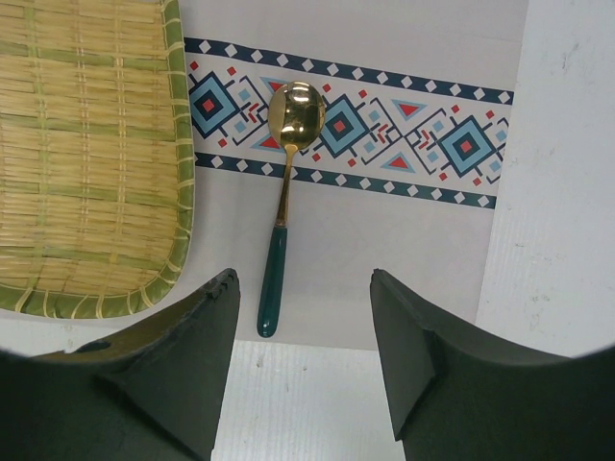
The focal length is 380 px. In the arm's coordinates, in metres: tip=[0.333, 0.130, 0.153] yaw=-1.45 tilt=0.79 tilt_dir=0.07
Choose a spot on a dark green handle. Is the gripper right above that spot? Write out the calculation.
Dark green handle: at (274, 269)
Where the gripper would land: (297, 240)
Gap right in the image ≈ -0.017 m
Gap up in the image ≈ -0.022 m
Image right, in the arm's axes = (cos(yaw), sin(yaw)) = (cos(-1.45), sin(-1.45)) = (0.121, -0.993)
Image up, in the arm's axes = (-sin(yaw), cos(yaw)) = (0.993, 0.121)
Move = gap right × image right + gap up × image up = -0.017 × (0.121, -0.993) + (-0.022) × (0.993, 0.121) = (-0.024, 0.014) m
Goal = tip + move = (0.333, 0.130) + (-0.024, 0.014) = (0.309, 0.144) m
Length of the move = √((-0.024)² + 0.014²) = 0.028 m
Lined up (within 0.02 m)? 0.028 ≥ 0.02, so no
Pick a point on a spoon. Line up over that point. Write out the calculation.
Spoon: at (295, 106)
Where the gripper would land: (297, 240)
Gap right in the image ≈ -0.002 m
Gap up in the image ≈ 0.092 m
Image right, in the arm's axes = (cos(yaw), sin(yaw)) = (cos(-1.45), sin(-1.45)) = (0.121, -0.993)
Image up, in the arm's axes = (-sin(yaw), cos(yaw)) = (0.993, 0.121)
Move = gap right × image right + gap up × image up = -0.002 × (0.121, -0.993) + 0.092 × (0.993, 0.121) = (0.091, 0.013) m
Goal = tip + move = (0.333, 0.130) + (0.091, 0.013) = (0.424, 0.143) m
Length of the move = √(0.091² + 0.013²) = 0.092 m
Lined up to begin with (within 0.02 m)? 0.092 ≥ 0.02, so no
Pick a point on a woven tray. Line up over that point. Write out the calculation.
Woven tray: at (97, 156)
Where the gripper would land: (297, 240)
Gap right in the image ≈ -0.141 m
Gap up in the image ≈ 0.060 m
Image right, in the arm's axes = (cos(yaw), sin(yaw)) = (cos(-1.45), sin(-1.45)) = (0.121, -0.993)
Image up, in the arm's axes = (-sin(yaw), cos(yaw)) = (0.993, 0.121)
Move = gap right × image right + gap up × image up = -0.141 × (0.121, -0.993) + 0.060 × (0.993, 0.121) = (0.043, 0.147) m
Goal = tip + move = (0.333, 0.130) + (0.043, 0.147) = (0.376, 0.277) m
Length of the move = √(0.043² + 0.147²) = 0.153 m
Lined up to begin with (within 0.02 m)? 0.153 ≥ 0.02, so no
